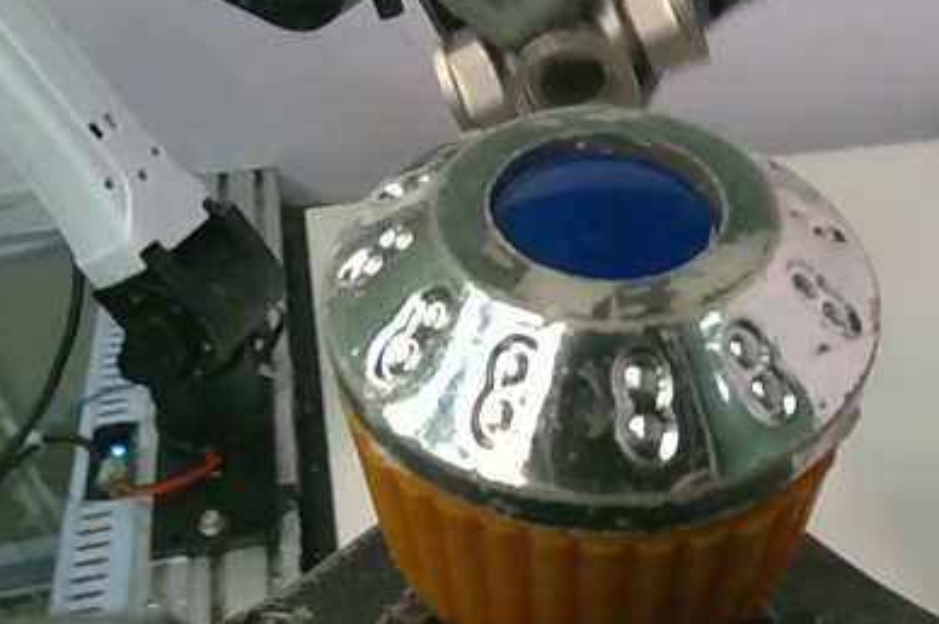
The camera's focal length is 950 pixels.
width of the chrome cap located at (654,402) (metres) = 0.045
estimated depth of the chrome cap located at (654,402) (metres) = 0.066
